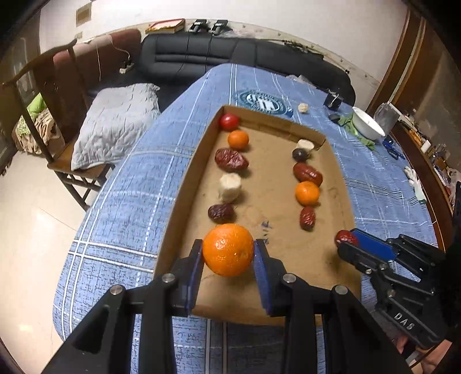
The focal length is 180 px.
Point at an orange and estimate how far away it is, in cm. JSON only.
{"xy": [228, 246], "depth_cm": 10.0}
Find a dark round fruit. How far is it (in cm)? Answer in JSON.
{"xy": [300, 155], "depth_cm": 25.5}
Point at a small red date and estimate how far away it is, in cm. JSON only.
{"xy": [343, 235], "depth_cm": 13.6}
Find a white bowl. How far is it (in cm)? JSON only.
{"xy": [362, 121], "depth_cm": 38.9}
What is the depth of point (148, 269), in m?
0.146
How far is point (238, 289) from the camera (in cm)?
15.1
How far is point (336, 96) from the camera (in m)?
0.436
